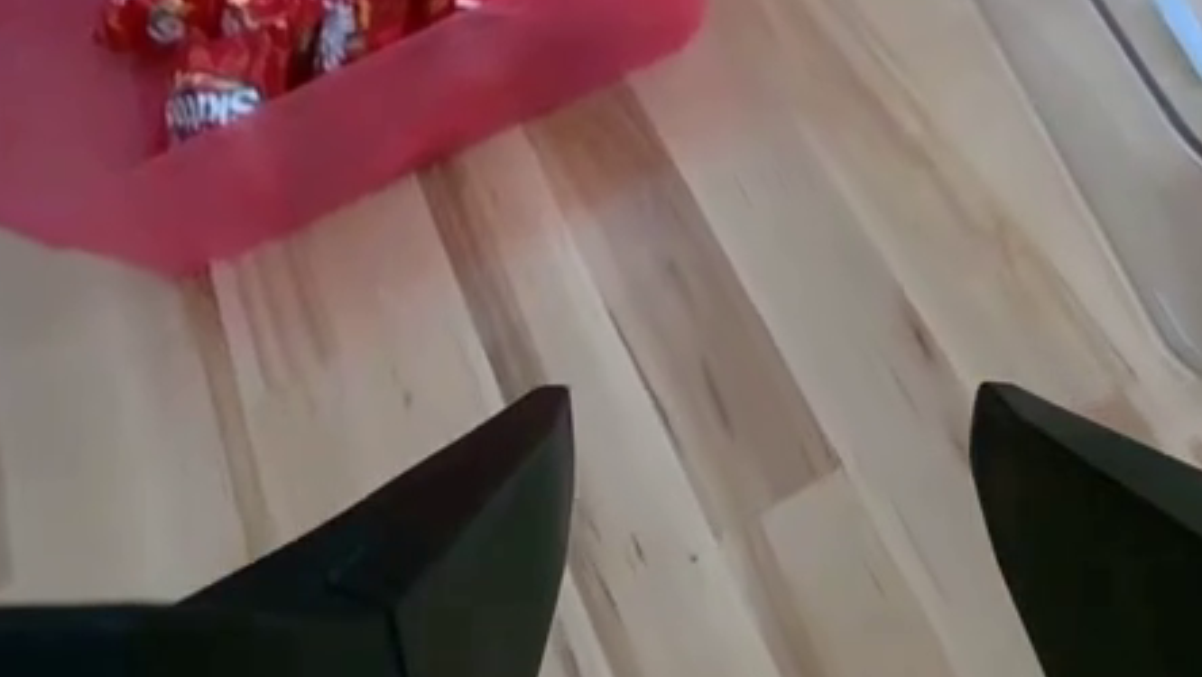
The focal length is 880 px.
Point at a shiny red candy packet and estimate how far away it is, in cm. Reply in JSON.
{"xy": [234, 69], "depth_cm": 33.2}
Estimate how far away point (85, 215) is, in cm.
28.3
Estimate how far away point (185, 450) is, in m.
0.31
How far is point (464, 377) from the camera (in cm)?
29.8
